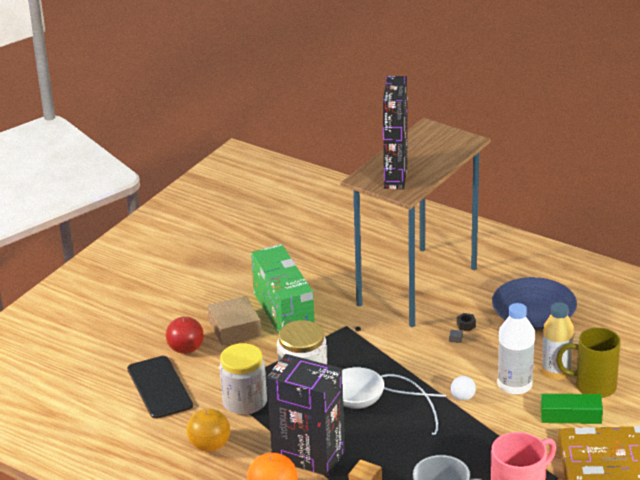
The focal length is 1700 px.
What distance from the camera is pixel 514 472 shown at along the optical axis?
2705 millimetres

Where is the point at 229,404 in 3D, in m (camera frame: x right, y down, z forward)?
(-0.157, 0.285, 2.953)

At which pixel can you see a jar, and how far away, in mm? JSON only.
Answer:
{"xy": [243, 379], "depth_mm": 2912}

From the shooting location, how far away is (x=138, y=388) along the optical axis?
3023 mm

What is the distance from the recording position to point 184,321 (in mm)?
3090

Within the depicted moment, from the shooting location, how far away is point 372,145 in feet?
16.27

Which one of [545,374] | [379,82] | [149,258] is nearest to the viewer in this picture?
[545,374]

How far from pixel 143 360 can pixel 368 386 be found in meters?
0.42

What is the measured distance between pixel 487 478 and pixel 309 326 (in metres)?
0.42

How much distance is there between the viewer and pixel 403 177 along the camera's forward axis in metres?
3.01

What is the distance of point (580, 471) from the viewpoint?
9.118 feet

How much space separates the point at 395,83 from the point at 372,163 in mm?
187

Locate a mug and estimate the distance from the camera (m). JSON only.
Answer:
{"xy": [520, 457], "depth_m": 2.796}

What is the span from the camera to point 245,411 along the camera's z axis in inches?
116.20

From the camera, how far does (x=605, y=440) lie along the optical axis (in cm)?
284.0

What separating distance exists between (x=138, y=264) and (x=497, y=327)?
2.381 ft

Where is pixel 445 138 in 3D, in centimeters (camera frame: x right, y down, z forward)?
(23.3, -18.9, 316.8)

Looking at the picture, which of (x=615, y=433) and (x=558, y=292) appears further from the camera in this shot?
(x=558, y=292)

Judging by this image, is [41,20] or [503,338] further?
[41,20]
